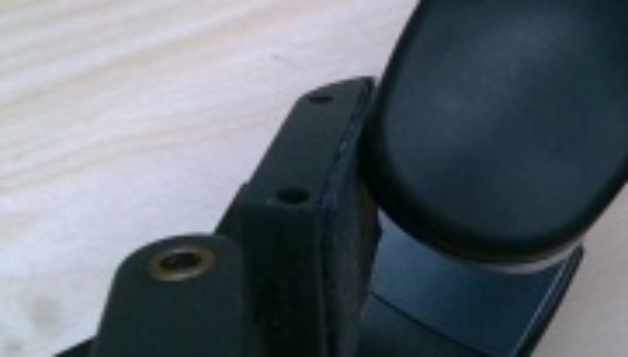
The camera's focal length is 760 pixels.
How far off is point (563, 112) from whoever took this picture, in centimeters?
around 9.1 cm
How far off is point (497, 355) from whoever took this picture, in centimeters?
around 15.5 cm
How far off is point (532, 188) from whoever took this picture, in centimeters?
around 8.9 cm
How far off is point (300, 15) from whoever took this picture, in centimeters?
around 21.0 cm
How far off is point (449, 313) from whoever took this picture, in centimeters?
around 15.9 cm
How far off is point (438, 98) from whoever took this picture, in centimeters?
around 9.5 cm
